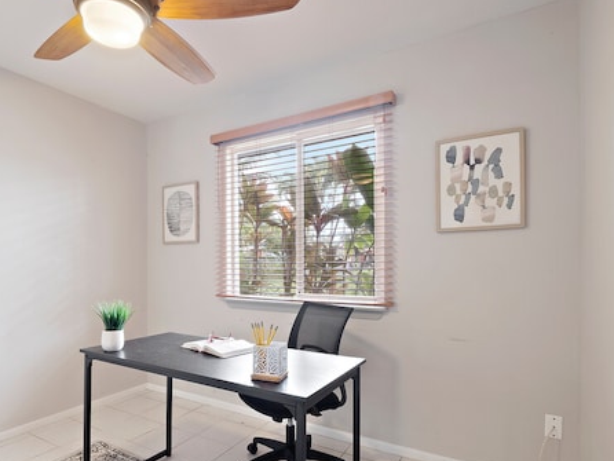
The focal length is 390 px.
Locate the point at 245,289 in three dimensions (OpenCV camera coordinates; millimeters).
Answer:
(-521, 496, 3175)

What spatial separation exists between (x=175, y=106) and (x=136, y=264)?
4.87 ft

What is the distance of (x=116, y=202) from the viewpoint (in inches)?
135

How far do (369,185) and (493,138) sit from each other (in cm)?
73

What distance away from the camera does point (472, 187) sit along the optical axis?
95.5 inches

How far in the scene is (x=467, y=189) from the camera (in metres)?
2.44

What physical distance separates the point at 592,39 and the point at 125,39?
204cm

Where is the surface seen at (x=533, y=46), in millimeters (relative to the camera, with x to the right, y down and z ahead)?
(1172, -959, 2380)

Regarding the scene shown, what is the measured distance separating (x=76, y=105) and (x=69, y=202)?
0.81m

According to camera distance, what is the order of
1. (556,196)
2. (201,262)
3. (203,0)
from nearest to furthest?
(203,0), (556,196), (201,262)

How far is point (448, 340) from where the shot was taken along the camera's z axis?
7.94ft

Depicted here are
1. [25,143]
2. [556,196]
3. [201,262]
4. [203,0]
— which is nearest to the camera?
[203,0]

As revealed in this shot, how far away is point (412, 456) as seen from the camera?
2438 millimetres

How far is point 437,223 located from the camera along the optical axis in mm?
2496

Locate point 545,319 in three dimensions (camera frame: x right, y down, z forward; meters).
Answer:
(1.24, 0.49, 2.23)

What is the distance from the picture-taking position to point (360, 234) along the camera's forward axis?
2.75m

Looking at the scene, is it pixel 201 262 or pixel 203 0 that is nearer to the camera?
pixel 203 0

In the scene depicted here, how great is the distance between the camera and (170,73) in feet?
9.28

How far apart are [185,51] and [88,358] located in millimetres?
1579

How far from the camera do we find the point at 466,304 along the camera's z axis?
2.40m

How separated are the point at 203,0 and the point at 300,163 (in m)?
1.52

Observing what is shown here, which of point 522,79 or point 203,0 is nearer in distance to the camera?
point 203,0

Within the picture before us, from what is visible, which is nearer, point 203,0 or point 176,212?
point 203,0
